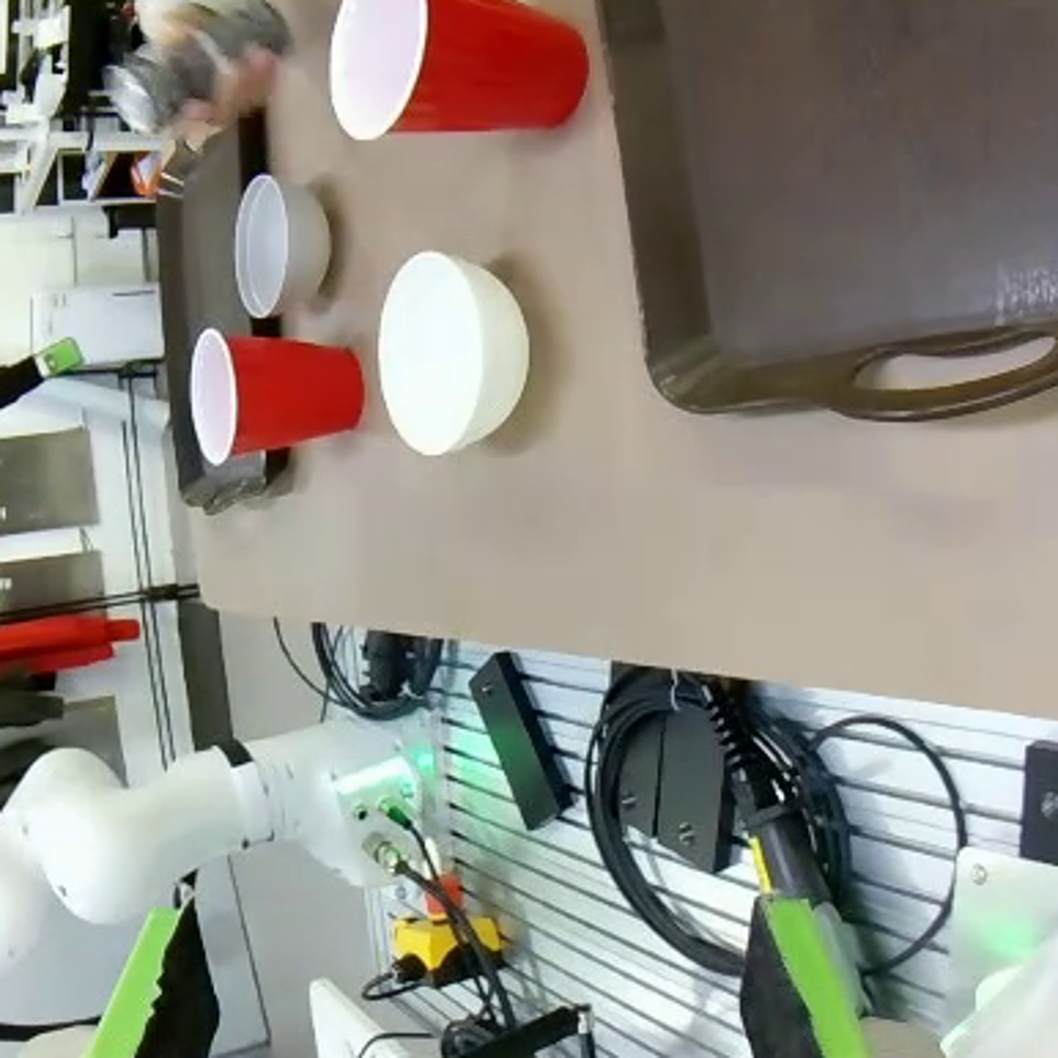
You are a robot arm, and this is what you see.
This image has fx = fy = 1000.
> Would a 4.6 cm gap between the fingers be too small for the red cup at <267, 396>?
Yep.
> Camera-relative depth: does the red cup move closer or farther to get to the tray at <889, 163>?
Closer.
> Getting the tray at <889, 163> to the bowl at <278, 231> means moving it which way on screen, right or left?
Left.
